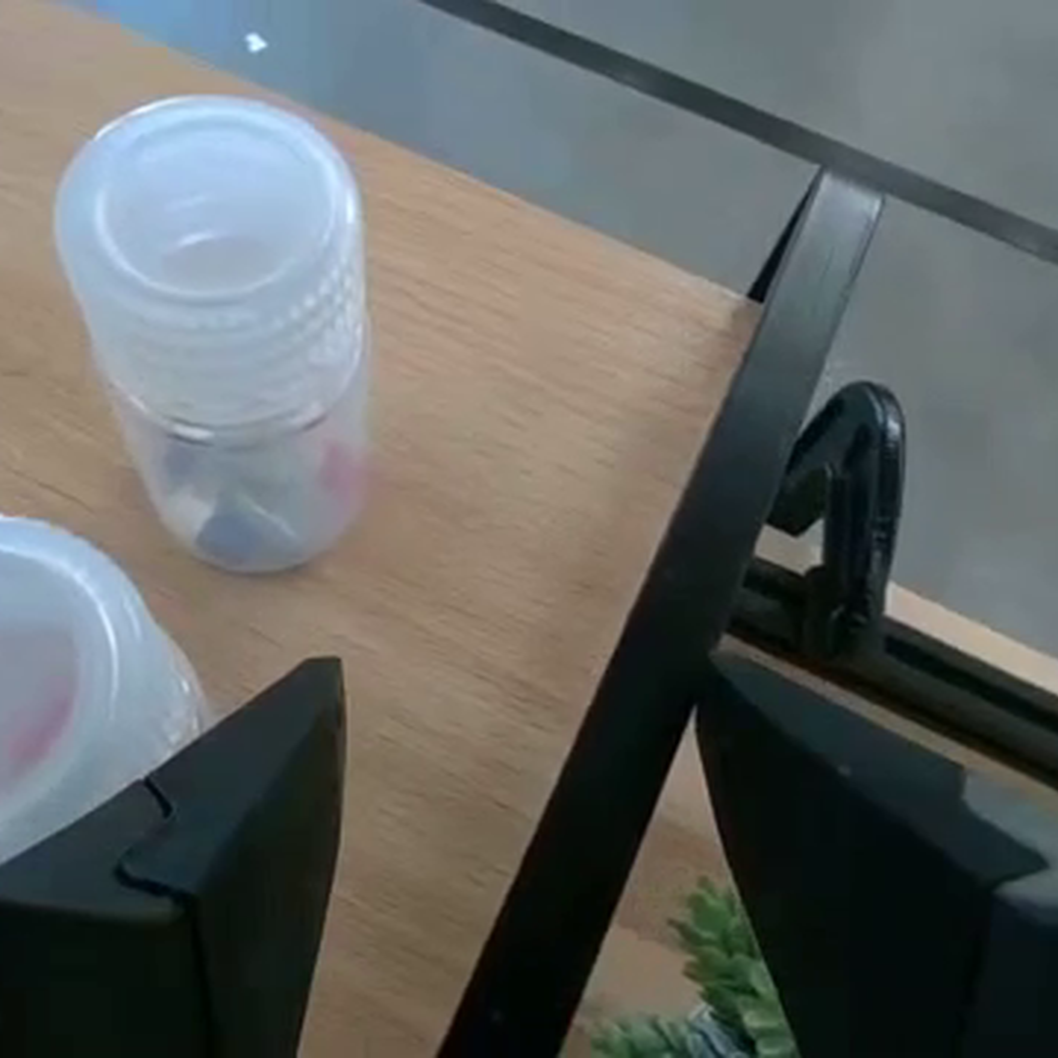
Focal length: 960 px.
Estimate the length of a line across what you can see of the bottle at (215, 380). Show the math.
Actual size ≈ 6.5 cm
Endpoints: (203, 97), (224, 567)
Apparent size = sqrt((224 - 203)^2 + (567 - 97)^2) = 470 px
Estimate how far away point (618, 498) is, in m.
0.159
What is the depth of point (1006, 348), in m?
1.351
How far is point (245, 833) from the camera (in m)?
0.068
